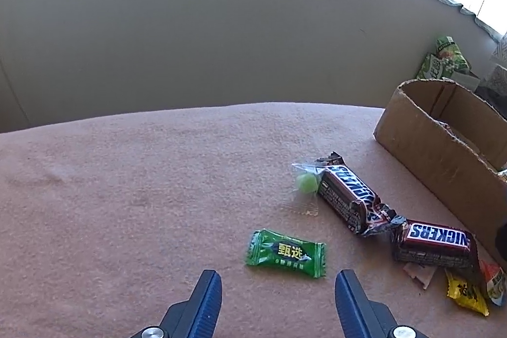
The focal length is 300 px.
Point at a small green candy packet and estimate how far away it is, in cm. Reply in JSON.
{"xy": [269, 249], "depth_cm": 17.3}
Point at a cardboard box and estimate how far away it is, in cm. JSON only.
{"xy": [434, 154], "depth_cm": 23.2}
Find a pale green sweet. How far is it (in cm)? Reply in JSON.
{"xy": [307, 182], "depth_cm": 20.4}
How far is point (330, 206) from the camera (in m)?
0.213
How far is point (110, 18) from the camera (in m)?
0.431
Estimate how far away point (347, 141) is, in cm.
27.2
